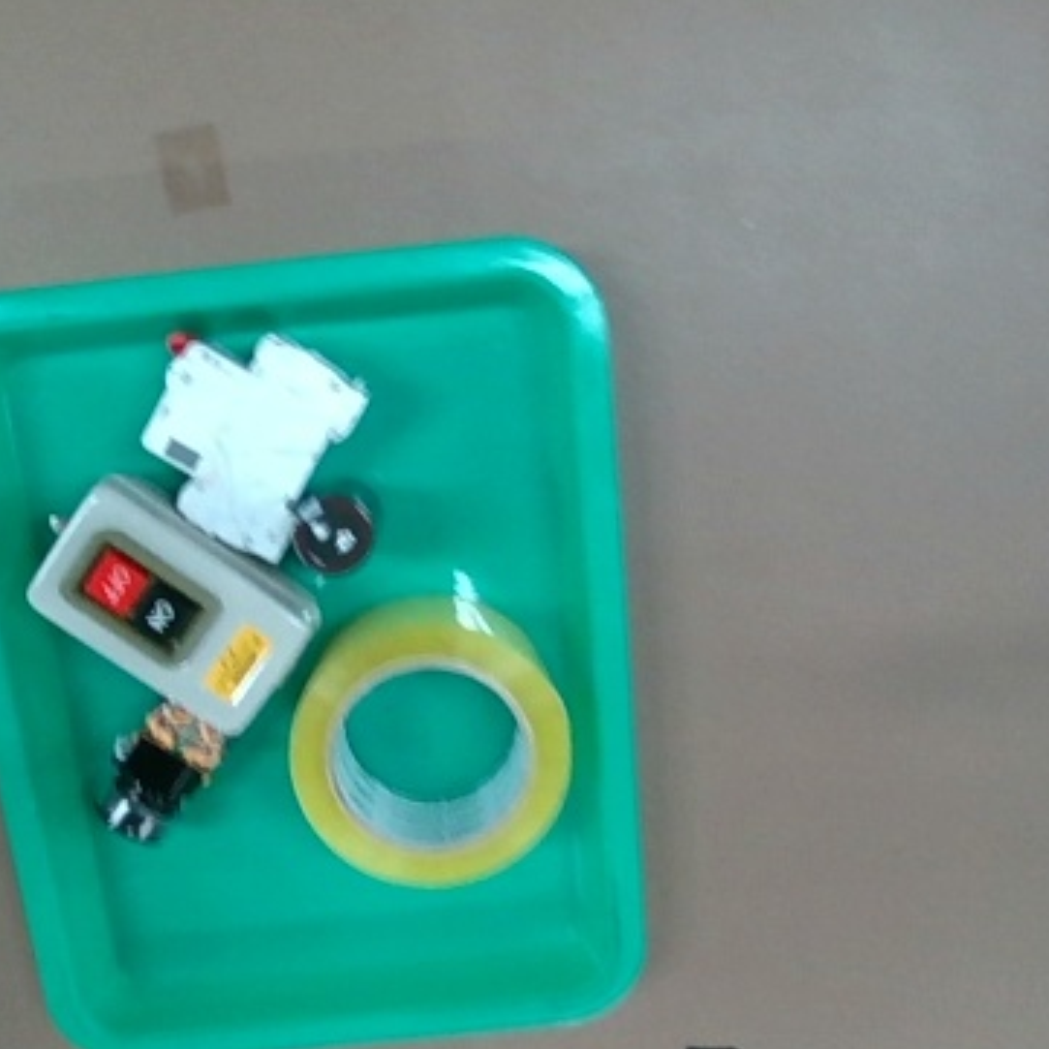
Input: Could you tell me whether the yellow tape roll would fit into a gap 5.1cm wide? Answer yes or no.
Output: No
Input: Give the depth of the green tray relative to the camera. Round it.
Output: That's 52cm.
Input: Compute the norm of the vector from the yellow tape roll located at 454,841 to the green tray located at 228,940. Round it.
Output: Approximately 13cm.
